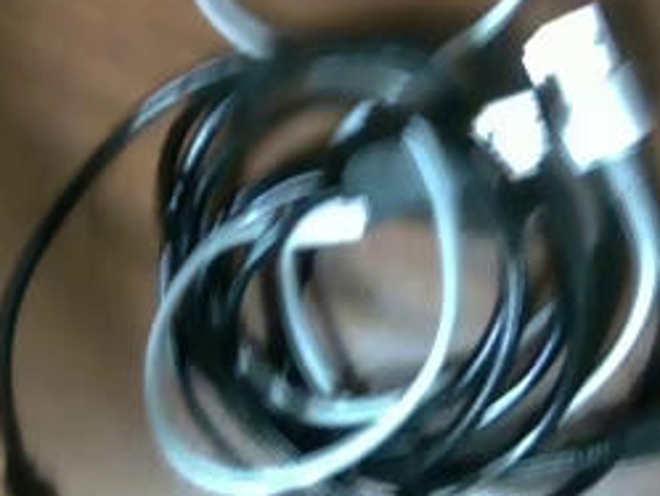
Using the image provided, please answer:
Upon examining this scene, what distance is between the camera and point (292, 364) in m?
0.203

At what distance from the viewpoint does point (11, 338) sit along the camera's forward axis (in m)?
0.242

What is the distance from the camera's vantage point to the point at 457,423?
0.598 ft

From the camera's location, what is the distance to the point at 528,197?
174mm

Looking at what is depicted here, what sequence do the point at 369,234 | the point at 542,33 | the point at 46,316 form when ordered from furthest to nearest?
1. the point at 46,316
2. the point at 369,234
3. the point at 542,33

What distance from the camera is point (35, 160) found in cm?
23.2

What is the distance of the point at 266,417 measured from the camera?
20.2 cm

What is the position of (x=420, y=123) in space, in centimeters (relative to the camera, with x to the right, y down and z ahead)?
(1.8, -2.5, 17.6)

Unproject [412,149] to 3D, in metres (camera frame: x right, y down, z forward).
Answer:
(0.016, -0.019, 0.175)

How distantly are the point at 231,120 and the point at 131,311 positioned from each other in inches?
2.32

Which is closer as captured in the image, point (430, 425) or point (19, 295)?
point (430, 425)

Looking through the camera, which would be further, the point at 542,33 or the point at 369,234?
the point at 369,234

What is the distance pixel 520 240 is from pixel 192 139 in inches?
3.17

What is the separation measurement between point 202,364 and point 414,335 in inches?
2.03

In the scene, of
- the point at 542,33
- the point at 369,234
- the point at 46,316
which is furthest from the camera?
the point at 46,316

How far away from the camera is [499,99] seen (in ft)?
0.594

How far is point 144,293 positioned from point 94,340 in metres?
0.022

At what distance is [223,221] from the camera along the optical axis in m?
0.200

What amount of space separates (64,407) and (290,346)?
0.077 m

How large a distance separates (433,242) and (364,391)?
0.128ft

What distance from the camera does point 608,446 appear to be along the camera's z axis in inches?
7.01

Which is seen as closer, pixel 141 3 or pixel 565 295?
pixel 565 295

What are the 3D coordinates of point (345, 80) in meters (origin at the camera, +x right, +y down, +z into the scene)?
(0.003, -0.036, 0.194)
